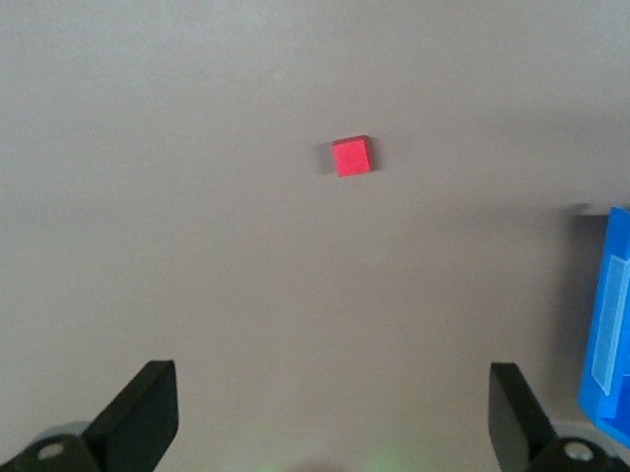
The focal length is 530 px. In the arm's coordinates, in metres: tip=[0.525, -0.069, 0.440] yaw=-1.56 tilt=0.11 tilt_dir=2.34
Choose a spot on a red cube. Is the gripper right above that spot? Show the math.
Red cube: at (352, 155)
Spot straight below the gripper: (389, 190)
Offset right in the image ≈ -0.039 m
Offset up in the image ≈ 0.039 m
Image right, in the arm's axes = (cos(yaw), sin(yaw)) = (cos(-1.56), sin(-1.56)) = (0.011, -1.000)
Image up, in the arm's axes = (-sin(yaw), cos(yaw)) = (1.000, 0.011)
Move = offset right × image right + offset up × image up = -0.039 × (0.011, -1.000) + 0.039 × (1.000, 0.011) = (0.039, 0.039) m
Goal = tip + move = (0.525, -0.069) + (0.039, 0.039) = (0.564, -0.030) m
Length of the move = √(0.039² + 0.039²) = 0.055 m
Lined up (within 0.02 m)? 0.055 ≥ 0.02, so no
